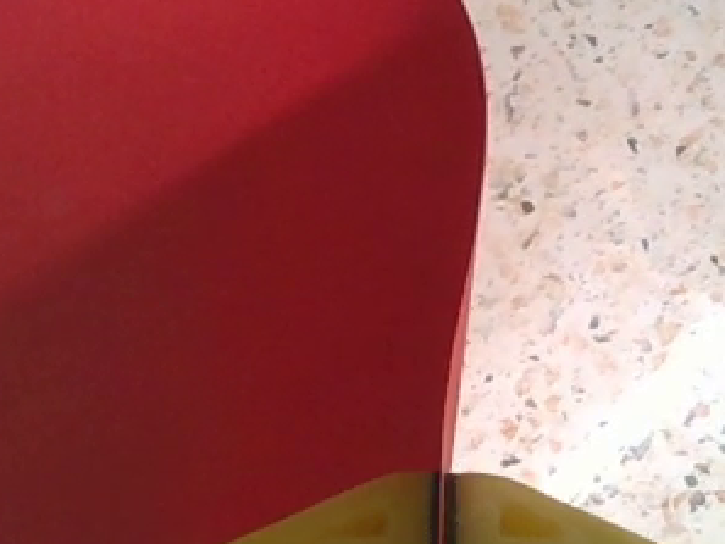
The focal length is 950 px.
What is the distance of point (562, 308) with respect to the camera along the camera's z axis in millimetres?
156

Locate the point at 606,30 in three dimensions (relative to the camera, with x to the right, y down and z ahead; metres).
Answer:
(0.042, -0.041, 0.156)

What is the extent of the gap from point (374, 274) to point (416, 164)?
18mm

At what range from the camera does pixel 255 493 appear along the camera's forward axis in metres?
0.14

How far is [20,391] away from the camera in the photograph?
0.14 meters

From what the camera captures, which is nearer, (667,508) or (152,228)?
(152,228)

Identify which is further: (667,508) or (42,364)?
(667,508)

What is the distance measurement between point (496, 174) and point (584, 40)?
0.03 meters

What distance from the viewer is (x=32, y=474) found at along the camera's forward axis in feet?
0.45

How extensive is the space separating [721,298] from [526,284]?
36 millimetres

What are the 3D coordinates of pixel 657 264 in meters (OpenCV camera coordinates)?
(0.050, -0.001, 0.159)

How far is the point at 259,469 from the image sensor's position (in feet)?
0.47

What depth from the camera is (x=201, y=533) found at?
0.14 m

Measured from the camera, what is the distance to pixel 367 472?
146mm

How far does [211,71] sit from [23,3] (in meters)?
0.03

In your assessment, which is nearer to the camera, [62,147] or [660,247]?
[62,147]

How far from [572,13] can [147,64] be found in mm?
70

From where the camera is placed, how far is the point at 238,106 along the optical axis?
14.2 centimetres

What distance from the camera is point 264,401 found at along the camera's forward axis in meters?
0.14

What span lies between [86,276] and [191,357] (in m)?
0.02

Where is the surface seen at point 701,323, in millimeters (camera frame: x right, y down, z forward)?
(58, 9, 161)
